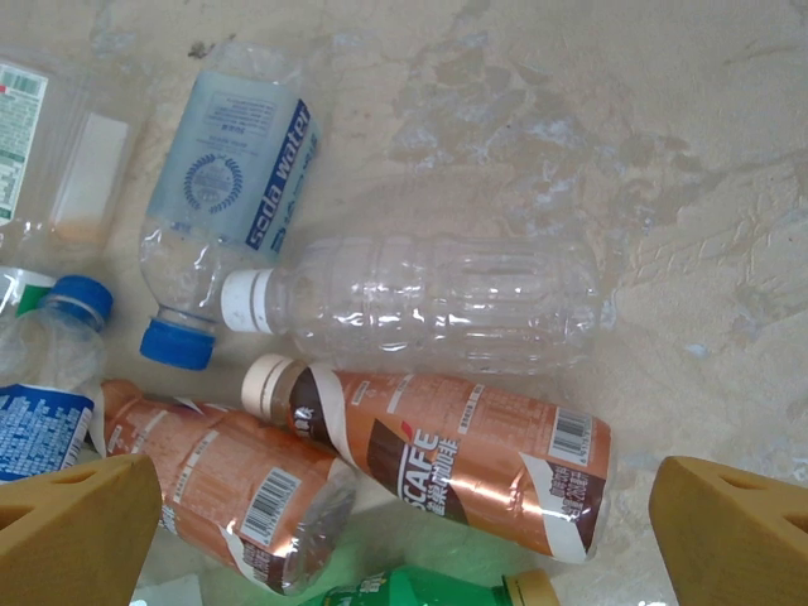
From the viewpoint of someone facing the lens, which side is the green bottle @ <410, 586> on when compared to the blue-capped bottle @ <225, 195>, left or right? Left.
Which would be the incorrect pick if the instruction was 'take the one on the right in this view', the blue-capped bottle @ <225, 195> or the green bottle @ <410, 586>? The blue-capped bottle.
